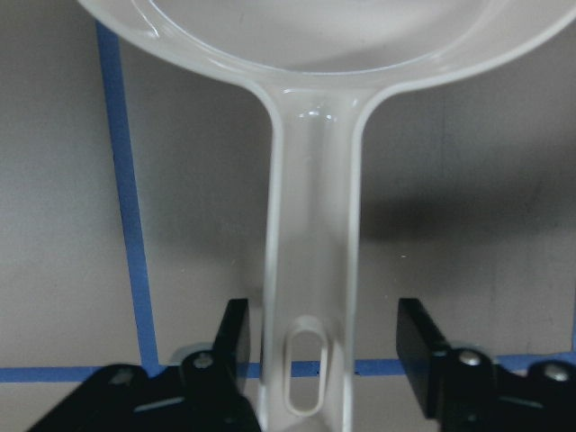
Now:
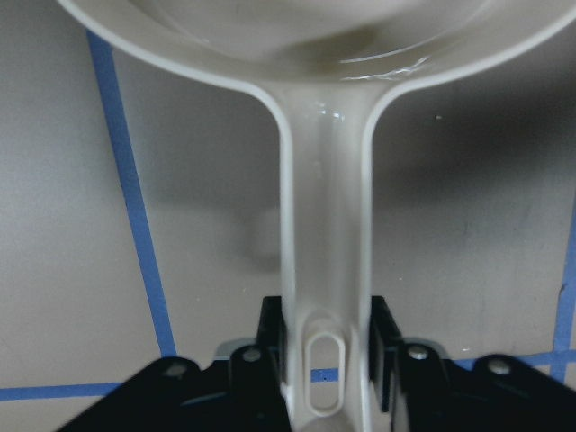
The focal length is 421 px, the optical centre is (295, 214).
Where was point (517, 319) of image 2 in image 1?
[530, 312]
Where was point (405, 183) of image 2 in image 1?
[406, 152]
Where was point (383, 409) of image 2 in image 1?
on the gripper
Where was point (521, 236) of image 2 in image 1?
[532, 215]
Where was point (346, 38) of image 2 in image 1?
out of view
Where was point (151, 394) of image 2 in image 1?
on the gripper
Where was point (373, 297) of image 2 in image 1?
on the gripper
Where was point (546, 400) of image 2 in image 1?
on the gripper
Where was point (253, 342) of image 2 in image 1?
on the gripper
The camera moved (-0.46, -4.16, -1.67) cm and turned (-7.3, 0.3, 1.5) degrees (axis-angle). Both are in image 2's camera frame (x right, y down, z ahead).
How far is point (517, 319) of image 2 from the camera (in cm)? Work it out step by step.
Match in image 1: (530, 312)
Lens distortion: small
Corrected for the turn = (530, 312) rotated by (7.3, -0.3, -1.5) degrees = (524, 251)
Parallax in y = 251 - 319 = -68 px
Pixels from centre = 251 - 214 = 37 px
Depth = (focal length * move down - pixels from centre * move ahead) / parallax = (421 * (-4.16) - 37 * (-1.67)) / (-68) = (-1751.36 - (-61.79)) / (-68) = -1689.57 / (-68) = 24.8 cm
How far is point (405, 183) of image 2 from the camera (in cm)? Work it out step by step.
Match in image 1: (406, 152)
Lens distortion: small
Corrected for the turn = (406, 152) rotated by (7.3, -0.3, -1.5) degrees = (404, 93)
Parallax in y = 93 - 183 = -90 px
Pixels from centre = 93 - 214 = -121 px
Depth = (focal length * move down - pixels from centre * move ahead) / parallax = (421 * (-4.16) - (-121) * (-1.67)) / (-90) = (-1751.36 - 202.07) / (-90) = -1953.43 / (-90) = 21.7 cm
